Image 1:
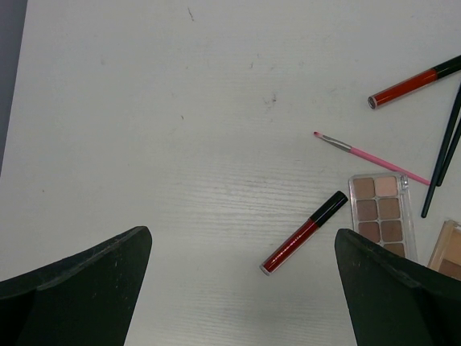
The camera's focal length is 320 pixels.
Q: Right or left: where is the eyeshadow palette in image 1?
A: right
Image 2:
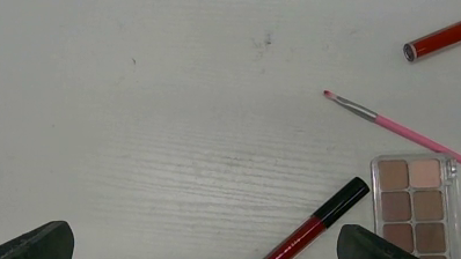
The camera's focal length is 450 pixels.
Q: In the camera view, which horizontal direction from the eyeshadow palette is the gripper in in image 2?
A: left
